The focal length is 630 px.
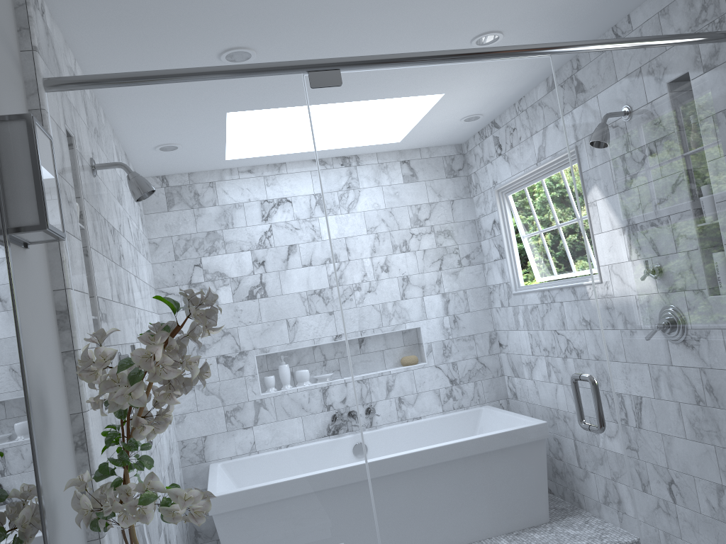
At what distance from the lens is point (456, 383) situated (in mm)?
5815

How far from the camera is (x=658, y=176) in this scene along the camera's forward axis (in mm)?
5408

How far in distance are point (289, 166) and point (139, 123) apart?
1.61 m

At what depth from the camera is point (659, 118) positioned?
18.5 feet

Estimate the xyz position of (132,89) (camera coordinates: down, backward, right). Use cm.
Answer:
(-177, -609, -223)

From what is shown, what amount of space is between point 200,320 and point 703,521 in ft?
13.8

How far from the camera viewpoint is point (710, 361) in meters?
4.54

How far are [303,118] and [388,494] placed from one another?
13.9 ft

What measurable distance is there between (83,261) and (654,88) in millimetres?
5194

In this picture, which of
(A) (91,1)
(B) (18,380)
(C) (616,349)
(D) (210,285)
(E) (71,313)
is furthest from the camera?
(D) (210,285)

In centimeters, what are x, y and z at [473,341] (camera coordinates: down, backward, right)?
(67, -604, 106)

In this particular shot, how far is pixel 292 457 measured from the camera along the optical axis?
18.0 feet

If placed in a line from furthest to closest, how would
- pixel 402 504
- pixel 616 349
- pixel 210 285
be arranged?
pixel 210 285 > pixel 616 349 > pixel 402 504

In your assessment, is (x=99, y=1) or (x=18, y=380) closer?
(x=18, y=380)

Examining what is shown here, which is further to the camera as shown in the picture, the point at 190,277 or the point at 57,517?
the point at 190,277

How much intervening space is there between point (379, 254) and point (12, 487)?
216 inches

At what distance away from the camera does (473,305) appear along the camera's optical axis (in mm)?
6228

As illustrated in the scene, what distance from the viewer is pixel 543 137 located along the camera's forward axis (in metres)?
6.26

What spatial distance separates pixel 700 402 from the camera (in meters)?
4.45

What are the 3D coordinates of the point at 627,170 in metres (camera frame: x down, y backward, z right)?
(-0.90, -5.57, 2.35)

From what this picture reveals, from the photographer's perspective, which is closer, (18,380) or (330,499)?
(18,380)

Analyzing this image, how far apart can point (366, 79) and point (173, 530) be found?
437 cm

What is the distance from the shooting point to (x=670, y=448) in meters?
4.43
